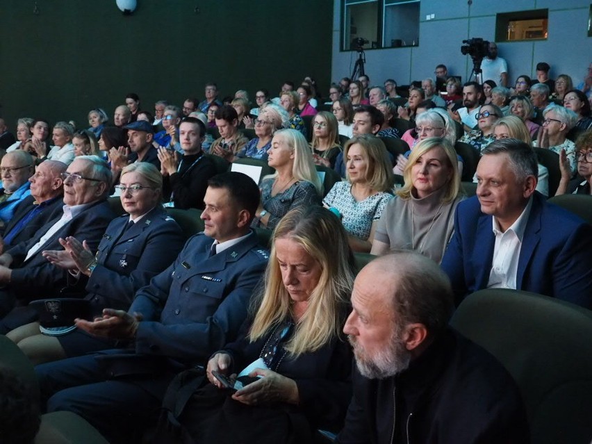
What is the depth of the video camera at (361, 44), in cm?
1271.9
